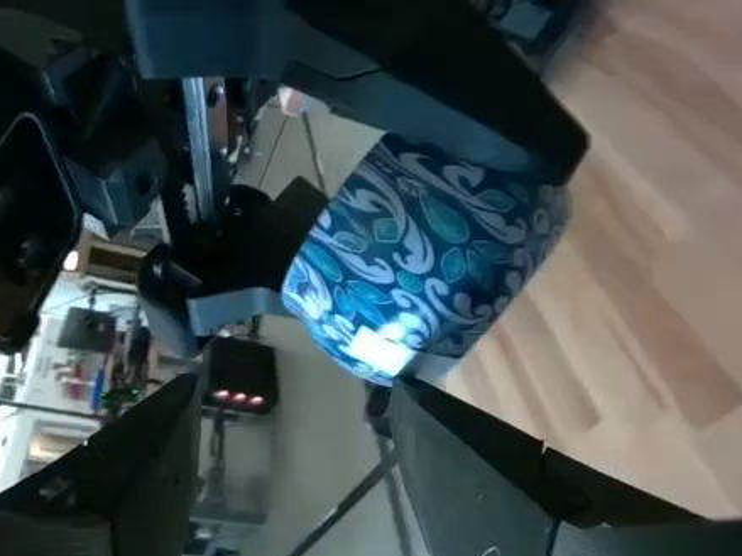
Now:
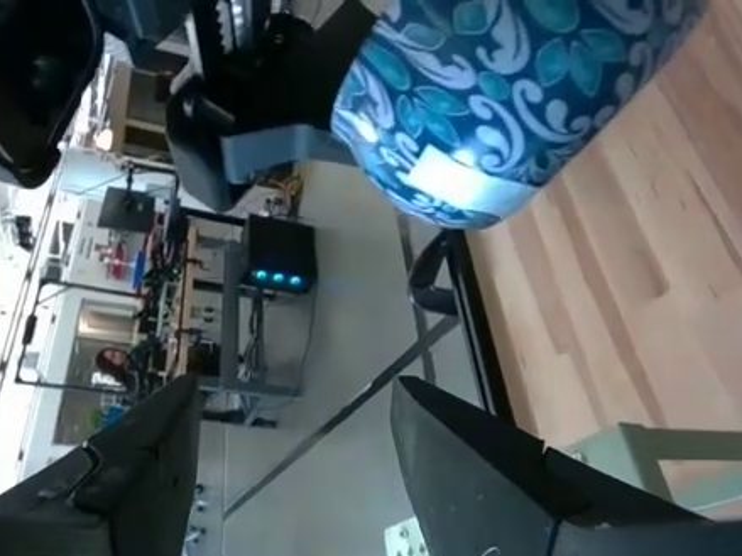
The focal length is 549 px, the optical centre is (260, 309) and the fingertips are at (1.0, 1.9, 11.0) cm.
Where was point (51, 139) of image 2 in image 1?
[33, 305]
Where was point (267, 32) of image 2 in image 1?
[227, 208]
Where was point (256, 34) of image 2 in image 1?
[217, 210]
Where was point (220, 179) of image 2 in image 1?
[187, 332]
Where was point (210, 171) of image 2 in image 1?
[177, 324]
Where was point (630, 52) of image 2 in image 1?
[513, 256]
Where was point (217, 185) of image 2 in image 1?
[184, 336]
